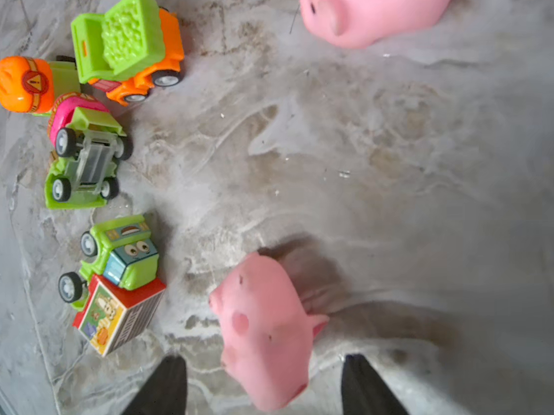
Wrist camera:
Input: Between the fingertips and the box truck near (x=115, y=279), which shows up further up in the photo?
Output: In the photo, the box truck near (x=115, y=279) appears further up.
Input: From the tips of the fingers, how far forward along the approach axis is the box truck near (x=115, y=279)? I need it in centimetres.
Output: Roughly 5.0 cm ahead of the tips.
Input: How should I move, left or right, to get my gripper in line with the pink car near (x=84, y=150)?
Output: My answer: left.
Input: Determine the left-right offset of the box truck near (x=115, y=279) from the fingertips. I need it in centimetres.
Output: Just about 6.7 cm to the left.
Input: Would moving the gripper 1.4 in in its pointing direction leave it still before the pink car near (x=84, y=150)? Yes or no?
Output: yes
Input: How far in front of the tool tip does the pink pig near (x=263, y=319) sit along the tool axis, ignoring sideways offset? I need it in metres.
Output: Approximately 0.015 m.
